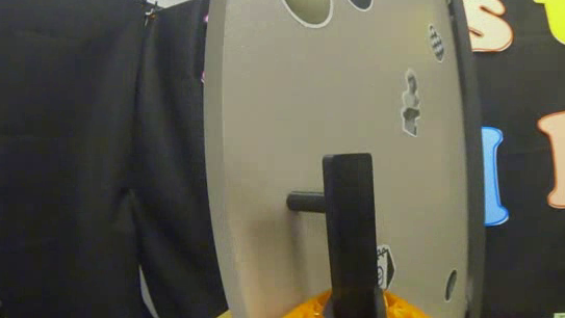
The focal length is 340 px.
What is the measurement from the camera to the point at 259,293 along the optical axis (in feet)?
0.44

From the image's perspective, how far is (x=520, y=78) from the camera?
2.279 feet

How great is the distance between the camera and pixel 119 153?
3.889 ft

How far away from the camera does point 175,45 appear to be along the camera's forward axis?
4.024ft

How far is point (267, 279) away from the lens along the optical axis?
0.455 ft

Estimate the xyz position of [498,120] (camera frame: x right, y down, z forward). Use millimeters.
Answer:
(544, -115, 709)

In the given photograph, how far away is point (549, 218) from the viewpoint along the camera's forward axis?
619mm

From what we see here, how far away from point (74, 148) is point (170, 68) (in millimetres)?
504

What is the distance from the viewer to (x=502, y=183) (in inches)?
27.09

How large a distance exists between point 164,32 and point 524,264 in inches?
61.75

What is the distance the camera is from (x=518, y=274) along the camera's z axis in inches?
24.84

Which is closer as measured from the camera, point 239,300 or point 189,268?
point 239,300

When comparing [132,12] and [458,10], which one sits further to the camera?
[132,12]

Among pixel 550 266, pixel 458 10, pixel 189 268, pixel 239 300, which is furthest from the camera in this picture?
pixel 189 268

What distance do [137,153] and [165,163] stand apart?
150 millimetres

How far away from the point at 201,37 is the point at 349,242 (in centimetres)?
124.7

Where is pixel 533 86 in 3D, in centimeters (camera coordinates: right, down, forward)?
(65.3, -22.4, 67.8)
